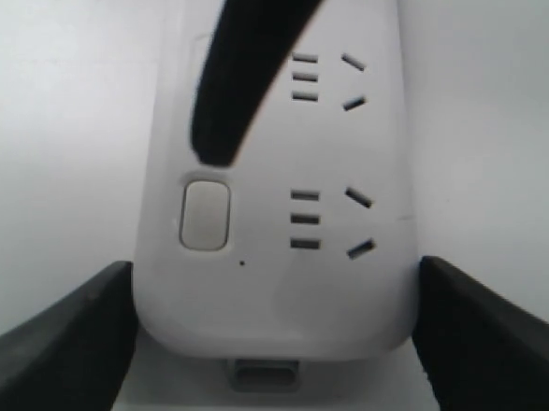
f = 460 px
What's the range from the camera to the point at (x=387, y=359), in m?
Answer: Roughly 0.139m.
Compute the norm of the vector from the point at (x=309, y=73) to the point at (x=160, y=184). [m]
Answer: Roughly 0.053m.
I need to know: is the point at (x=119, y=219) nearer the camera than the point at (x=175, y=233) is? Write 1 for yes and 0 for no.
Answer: 0
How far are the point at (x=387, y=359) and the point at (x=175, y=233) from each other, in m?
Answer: Roughly 0.075m.
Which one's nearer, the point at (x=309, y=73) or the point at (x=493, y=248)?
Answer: The point at (x=309, y=73).
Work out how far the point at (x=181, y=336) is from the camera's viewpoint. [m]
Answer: Roughly 0.104m.
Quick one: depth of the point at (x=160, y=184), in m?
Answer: Roughly 0.115m.
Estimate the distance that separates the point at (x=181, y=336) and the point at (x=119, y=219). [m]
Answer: Roughly 0.050m.
